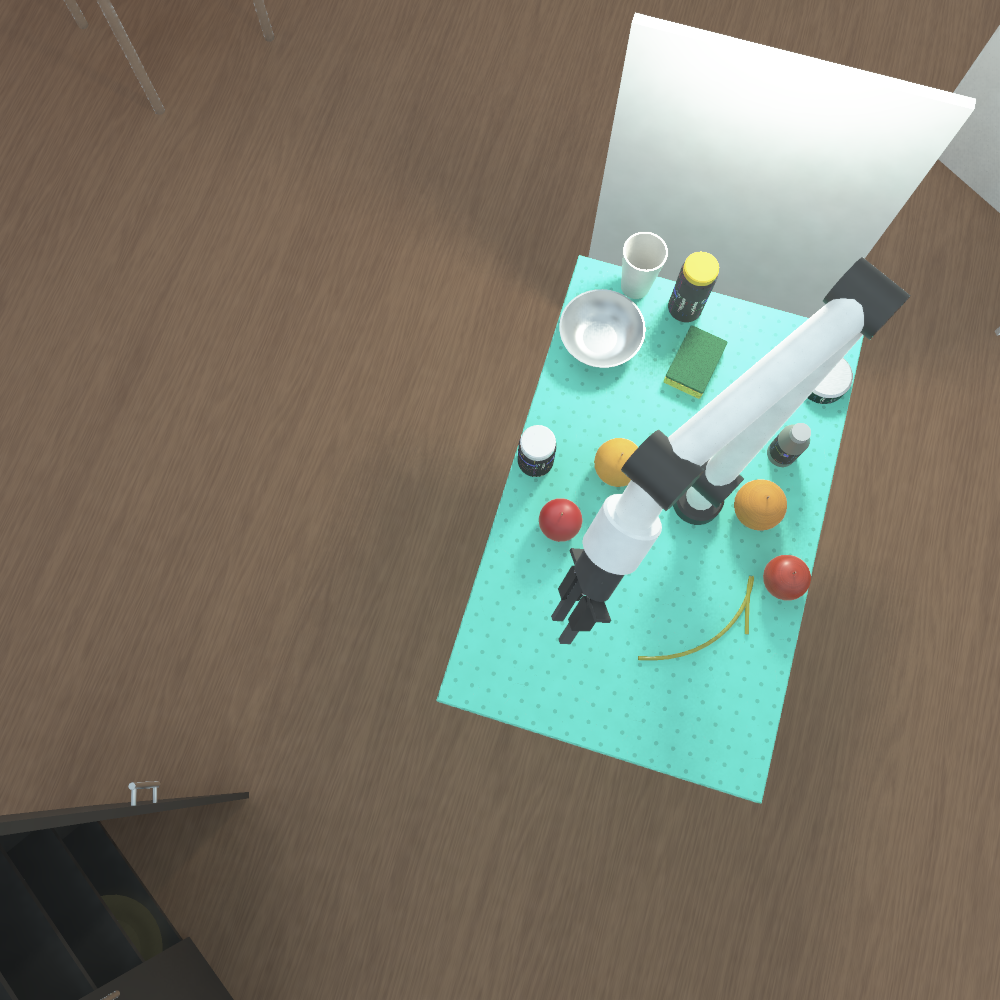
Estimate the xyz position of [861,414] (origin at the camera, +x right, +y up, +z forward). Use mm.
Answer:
(913, 216, 2322)

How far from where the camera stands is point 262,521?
223.7cm

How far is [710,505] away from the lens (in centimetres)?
144.9

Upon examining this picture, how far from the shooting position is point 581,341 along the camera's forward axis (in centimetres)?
158.0

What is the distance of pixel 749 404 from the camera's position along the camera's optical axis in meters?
0.968

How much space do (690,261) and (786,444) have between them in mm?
329

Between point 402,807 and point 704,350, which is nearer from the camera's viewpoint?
point 704,350

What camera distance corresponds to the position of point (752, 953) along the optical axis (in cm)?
198.0

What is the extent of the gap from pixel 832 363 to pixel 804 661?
1256mm

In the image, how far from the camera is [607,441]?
4.852 ft

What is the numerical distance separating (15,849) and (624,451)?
1.427m

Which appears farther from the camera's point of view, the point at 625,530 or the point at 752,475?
the point at 752,475

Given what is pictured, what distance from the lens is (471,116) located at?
8.395 ft

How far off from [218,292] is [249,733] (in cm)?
113.1

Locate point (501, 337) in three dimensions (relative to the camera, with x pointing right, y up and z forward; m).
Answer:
(0.004, 0.420, 2.375)

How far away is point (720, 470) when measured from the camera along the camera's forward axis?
4.331 ft

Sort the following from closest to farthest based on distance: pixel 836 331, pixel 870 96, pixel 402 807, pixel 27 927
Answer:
pixel 836 331, pixel 870 96, pixel 27 927, pixel 402 807
